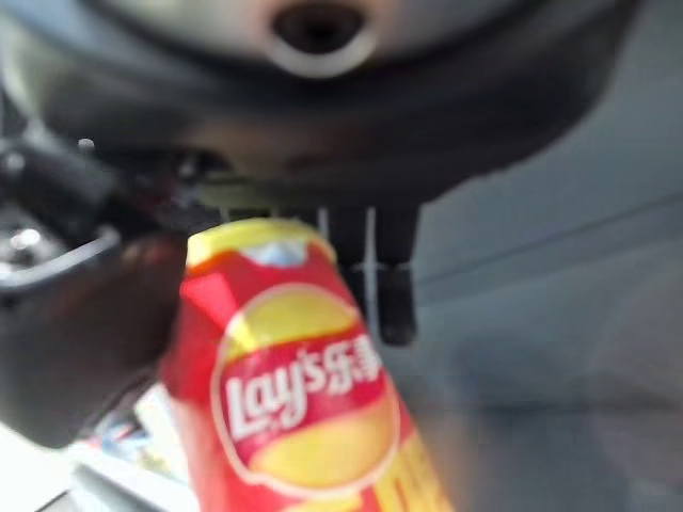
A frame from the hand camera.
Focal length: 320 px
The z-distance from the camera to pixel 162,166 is 7.3 cm.
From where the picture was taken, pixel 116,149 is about 6.4 cm away.
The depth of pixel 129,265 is 7.8 cm.
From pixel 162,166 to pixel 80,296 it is 3.5 cm.
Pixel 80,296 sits 7.4 cm from the camera.
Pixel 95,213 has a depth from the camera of 7.0 cm.
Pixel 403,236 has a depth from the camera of 13.8 cm.
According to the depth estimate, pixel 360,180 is 7.8 cm from the camera.
